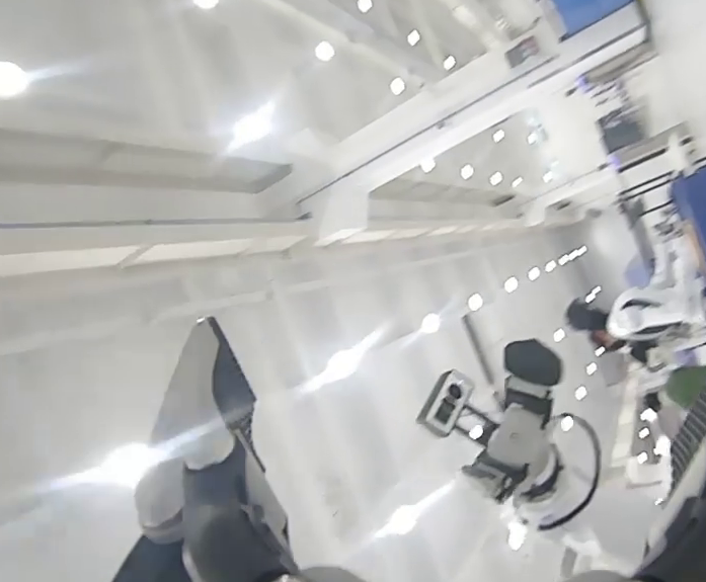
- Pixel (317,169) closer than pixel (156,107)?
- no
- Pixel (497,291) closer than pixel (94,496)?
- no
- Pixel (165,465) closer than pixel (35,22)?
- yes
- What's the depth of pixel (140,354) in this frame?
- 4.42 m
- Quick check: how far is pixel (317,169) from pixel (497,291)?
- 3.20 m
